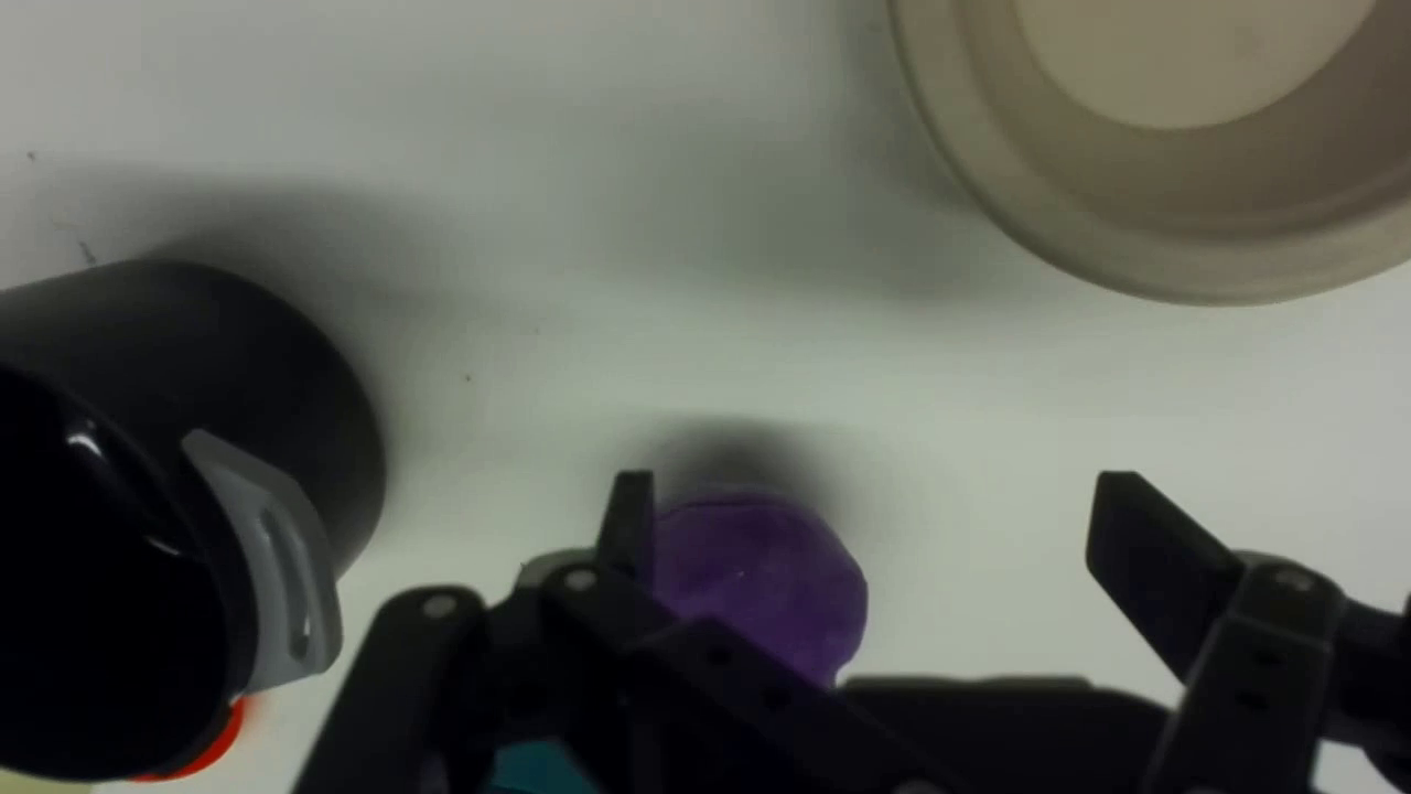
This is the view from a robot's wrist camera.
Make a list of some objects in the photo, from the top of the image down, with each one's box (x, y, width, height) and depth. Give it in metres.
- beige bowl: [892, 0, 519, 304], 0.199 m
- black pot: [0, 262, 385, 519], 0.164 m
- purple ball: [654, 492, 214, 195], 0.200 m

